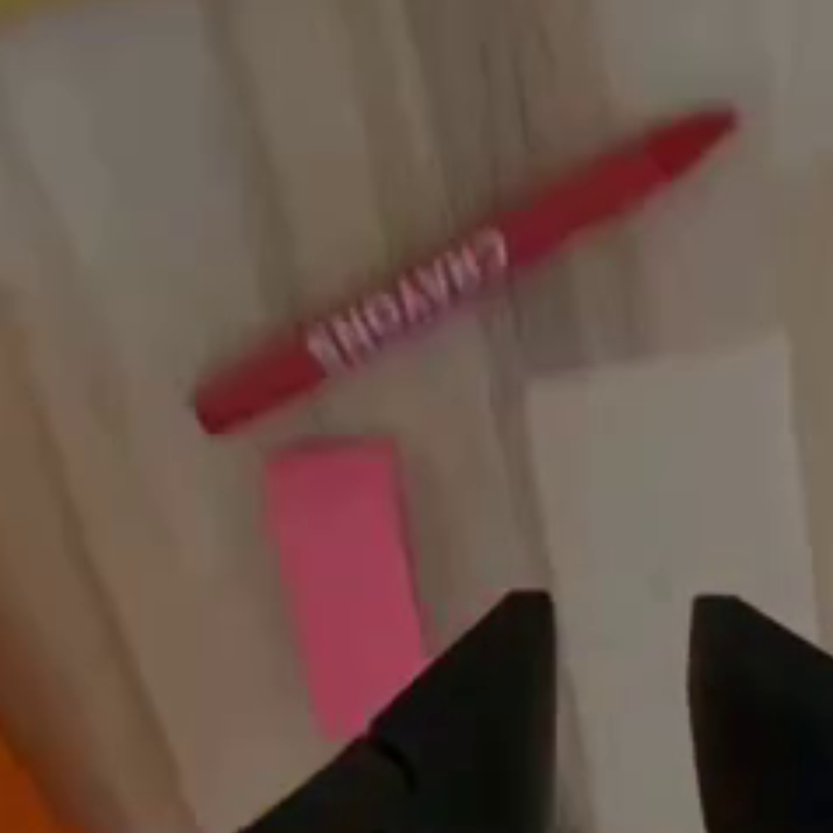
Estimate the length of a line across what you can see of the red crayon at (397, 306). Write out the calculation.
Actual size ≈ 8.9 cm
Endpoints: (197, 420), (732, 116)
Size in pixels = √((732 − 197)² + (420 − 116)²) = 615 px
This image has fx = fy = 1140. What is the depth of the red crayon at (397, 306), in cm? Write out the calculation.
Depth = focal length × actual size / size in pixels = 1140 × 8.9 / 615 = 16.5 cm
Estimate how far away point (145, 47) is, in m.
0.15
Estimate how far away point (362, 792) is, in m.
0.07
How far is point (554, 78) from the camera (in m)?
0.16
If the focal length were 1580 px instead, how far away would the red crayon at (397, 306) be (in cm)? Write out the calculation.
Depth = focal length × actual size / size in pixels = 1580 × 8.9 / 615 = 22.9 cm
